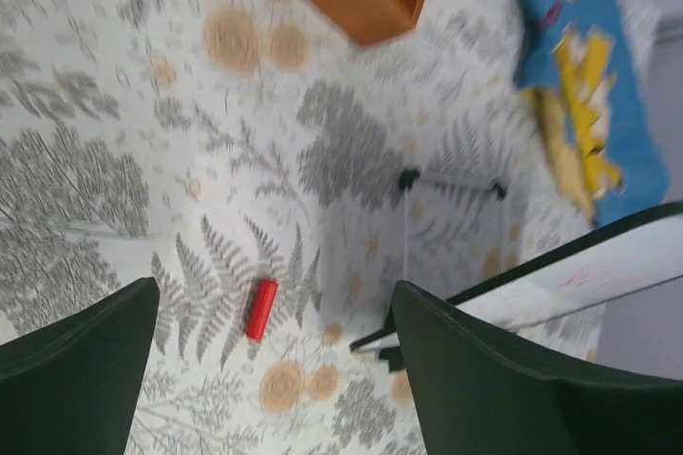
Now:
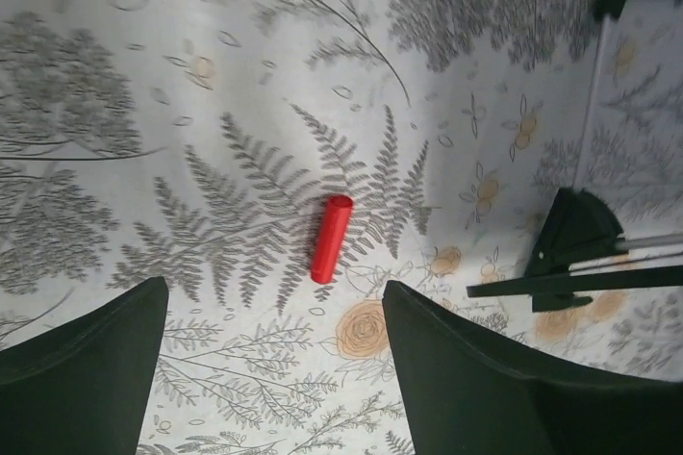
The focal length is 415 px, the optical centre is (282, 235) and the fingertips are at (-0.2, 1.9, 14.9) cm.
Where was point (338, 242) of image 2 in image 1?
[267, 310]
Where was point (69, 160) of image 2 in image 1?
[98, 234]
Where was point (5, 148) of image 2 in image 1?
[56, 220]
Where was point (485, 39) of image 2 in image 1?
[348, 192]
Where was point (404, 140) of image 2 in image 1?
[306, 247]
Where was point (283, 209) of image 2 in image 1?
[231, 285]
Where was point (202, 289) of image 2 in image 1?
[169, 344]
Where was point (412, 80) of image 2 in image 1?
[310, 210]
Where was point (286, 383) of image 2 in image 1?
[220, 436]
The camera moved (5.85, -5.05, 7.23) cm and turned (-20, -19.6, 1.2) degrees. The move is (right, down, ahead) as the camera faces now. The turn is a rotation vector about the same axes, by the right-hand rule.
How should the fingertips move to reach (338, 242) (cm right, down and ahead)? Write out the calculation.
Match in image 1: (267, 310)
Lens distortion: small
With the camera's turn undone = (267, 310) rotated by (20, 19.6, -1.2) degrees = (415, 161)
Parallax in y = 161 - 242 = -81 px
Pixels from centre = 161 - 235 = -74 px
Depth = (focal length × move down - pixels from centre × move ahead) / parallax = (415 × (-5.05) - (-74) × 7.23) / (-81) = (-2095.75 - (-535.02)) / (-81) = -1560.73 / (-81) = 19.3 cm
Right of the camera = (x - centre x) × depth / focal length = (338 - 282) × 19.3 / 415 = 2.6 cm
Down from the camera = (y - centre y) × depth / focal length = (242 - 235) × 19.3 / 415 = 0.3 cm
Offset = (right, down, depth) - fingertips = (2.6, 0.3, 19.3) - (-0.2, 1.9, 14.9) = (2.8, -1.6, 4.4) cm
Between the fingers? no
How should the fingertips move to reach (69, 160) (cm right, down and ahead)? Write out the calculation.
Match in image 1: (98, 234)
Lens distortion: small
With the camera's turn undone = (98, 234) rotated by (20, 19.6, -1.2) degrees = (245, 91)
Parallax in x = 245 - 69 = 176 px
Pixels from centre = 245 - 282 = -37 px
Depth = (focal length × move right - pixels from centre × move ahead) / parallax = (415 × 5.85 - (-37) × 7.23) / 176 = (2427.75 - (-267.51)) / 176 = 2695.26 / 176 = 15.3 cm
Right of the camera = (x - centre x) × depth / focal length = (69 - 282) × 15.3 / 415 = -7.9 cm
Down from the camera = (y - centre y) × depth / focal length = (160 - 235) × 15.3 / 415 = -2.8 cm
Offset = (right, down, depth) - fingertips = (-7.9, -2.8, 15.3) - (-0.2, 1.9, 14.9) = (-7.7, -4.7, 0.4) cm
Between the fingers? no
